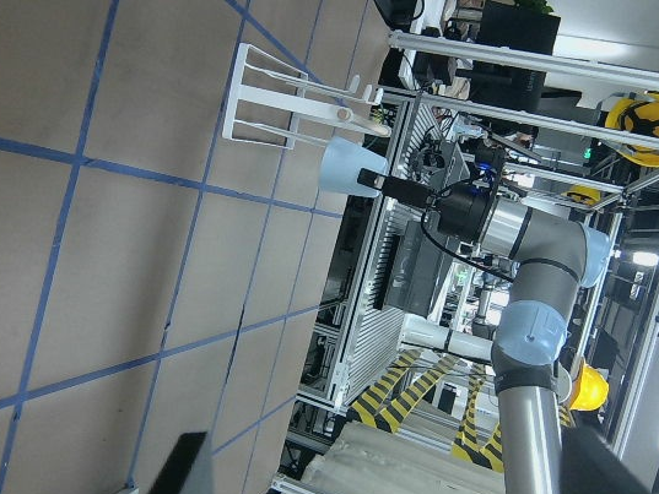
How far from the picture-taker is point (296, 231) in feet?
3.859

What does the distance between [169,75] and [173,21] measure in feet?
0.193

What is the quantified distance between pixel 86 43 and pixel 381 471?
8.839 feet

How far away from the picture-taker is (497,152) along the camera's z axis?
2.571ft

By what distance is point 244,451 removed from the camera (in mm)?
1234

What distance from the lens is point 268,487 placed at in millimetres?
1491

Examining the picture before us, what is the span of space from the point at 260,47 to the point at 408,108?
1.230 meters

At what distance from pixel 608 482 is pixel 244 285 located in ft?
2.973

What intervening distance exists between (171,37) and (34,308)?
322 millimetres

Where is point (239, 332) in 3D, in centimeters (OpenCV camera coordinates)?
(-16.3, 15.6, 104.2)

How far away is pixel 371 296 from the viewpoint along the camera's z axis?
2135 millimetres

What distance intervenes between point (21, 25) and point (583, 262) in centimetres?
63.2

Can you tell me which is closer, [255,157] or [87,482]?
[87,482]

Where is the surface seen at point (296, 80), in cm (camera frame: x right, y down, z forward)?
(-5.4, -27.4, 92.9)

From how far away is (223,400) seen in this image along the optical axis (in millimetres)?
1057

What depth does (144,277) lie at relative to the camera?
27.93 inches

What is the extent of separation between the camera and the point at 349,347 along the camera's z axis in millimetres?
2040

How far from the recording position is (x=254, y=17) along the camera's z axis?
79.1 centimetres

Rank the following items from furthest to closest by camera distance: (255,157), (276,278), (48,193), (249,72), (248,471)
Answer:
1. (248,471)
2. (276,278)
3. (255,157)
4. (249,72)
5. (48,193)

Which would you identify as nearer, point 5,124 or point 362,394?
point 5,124

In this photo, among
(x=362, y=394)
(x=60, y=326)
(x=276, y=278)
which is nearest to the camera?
(x=60, y=326)

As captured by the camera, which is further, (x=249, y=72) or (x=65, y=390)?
(x=249, y=72)

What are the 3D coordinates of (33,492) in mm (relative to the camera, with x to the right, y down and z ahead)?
(-320, 265, 623)
